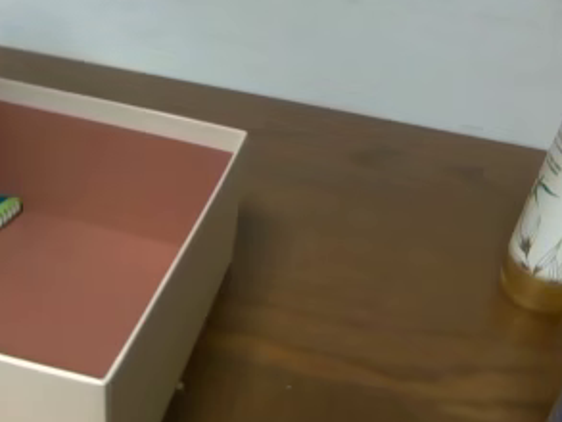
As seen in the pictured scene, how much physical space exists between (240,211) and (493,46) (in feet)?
0.928

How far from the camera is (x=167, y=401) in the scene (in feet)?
0.958

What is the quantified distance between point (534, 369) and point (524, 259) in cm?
6.4

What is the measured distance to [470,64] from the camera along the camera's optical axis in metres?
0.559

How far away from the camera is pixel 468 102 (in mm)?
580

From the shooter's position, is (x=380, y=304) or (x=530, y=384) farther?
(x=380, y=304)

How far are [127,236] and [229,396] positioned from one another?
0.136 metres

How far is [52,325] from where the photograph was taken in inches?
12.84

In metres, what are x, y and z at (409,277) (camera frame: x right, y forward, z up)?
(0.082, 0.405, -0.042)

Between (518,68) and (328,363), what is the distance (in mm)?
356

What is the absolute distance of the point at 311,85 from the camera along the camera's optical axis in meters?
0.597

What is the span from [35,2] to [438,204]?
432 millimetres

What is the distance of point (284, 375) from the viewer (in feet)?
1.062

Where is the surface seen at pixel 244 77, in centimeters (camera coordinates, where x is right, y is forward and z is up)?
(-3.6, 60.5, 13.1)

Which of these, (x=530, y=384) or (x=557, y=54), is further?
(x=557, y=54)

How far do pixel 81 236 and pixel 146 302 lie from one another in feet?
0.234

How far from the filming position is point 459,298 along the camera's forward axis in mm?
393

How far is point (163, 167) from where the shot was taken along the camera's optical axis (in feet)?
1.197

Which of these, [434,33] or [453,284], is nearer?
[453,284]

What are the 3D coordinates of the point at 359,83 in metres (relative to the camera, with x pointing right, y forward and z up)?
(0.074, 0.587, 0.121)

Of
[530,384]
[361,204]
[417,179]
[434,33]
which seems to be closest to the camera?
[530,384]

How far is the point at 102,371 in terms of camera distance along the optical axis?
30.7cm

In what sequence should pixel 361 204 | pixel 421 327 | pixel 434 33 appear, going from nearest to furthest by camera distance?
pixel 421 327 < pixel 361 204 < pixel 434 33
